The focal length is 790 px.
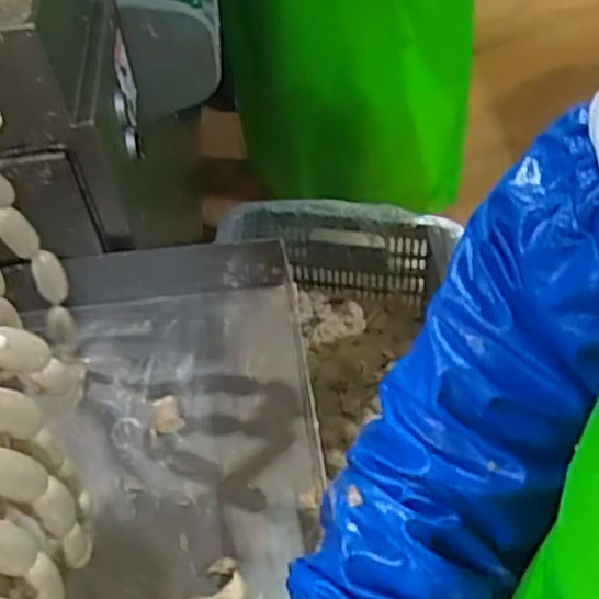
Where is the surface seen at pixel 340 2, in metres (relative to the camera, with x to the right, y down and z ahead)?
(0.064, -0.463, 1.210)

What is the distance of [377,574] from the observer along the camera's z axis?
377mm

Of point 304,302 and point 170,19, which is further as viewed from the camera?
point 304,302

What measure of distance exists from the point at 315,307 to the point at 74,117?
1.897 feet

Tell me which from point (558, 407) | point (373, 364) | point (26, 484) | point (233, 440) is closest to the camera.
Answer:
point (558, 407)

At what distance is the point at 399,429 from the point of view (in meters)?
0.392

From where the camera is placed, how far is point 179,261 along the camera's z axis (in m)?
0.810

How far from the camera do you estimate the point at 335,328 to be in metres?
1.127

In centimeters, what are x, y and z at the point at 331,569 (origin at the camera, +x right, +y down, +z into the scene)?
(1.5, 12.8, 38.0)

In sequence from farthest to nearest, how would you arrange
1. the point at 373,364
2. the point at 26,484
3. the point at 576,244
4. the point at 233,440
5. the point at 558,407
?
the point at 373,364 → the point at 233,440 → the point at 26,484 → the point at 558,407 → the point at 576,244

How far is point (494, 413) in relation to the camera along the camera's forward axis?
367mm

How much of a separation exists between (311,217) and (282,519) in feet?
1.717

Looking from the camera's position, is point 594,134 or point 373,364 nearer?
point 594,134

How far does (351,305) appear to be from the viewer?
45.51 inches

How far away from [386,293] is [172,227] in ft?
2.149

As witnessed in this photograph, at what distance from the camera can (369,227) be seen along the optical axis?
1113 mm

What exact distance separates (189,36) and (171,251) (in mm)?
238

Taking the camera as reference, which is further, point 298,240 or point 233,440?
point 298,240

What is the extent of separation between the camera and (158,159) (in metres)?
1.675

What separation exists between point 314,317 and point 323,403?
0.436ft

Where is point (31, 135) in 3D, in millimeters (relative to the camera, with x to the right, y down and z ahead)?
(-234, -143, 674)

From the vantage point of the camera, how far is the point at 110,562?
2.263ft

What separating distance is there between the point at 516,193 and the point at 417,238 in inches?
29.72
